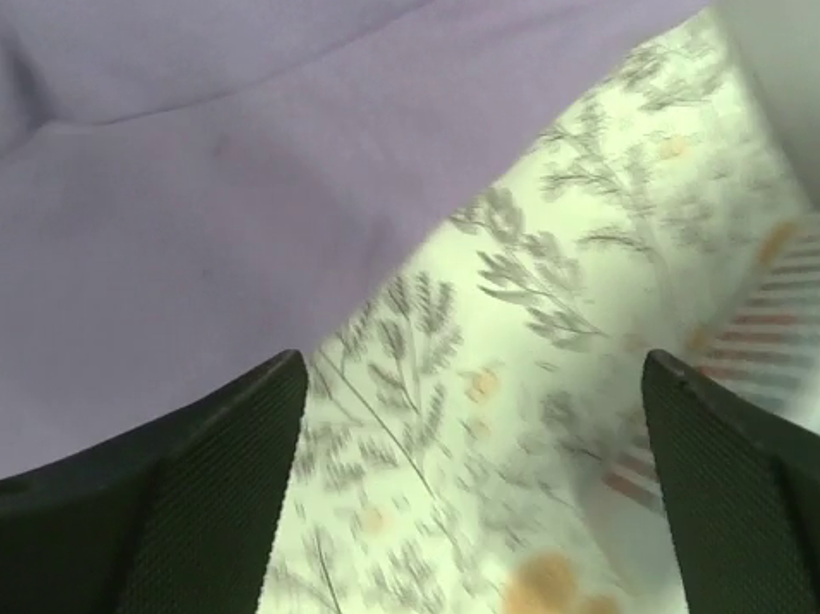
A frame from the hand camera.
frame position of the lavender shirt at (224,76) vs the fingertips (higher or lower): higher
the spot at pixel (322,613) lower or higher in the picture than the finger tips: lower
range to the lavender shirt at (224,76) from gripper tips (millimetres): 132
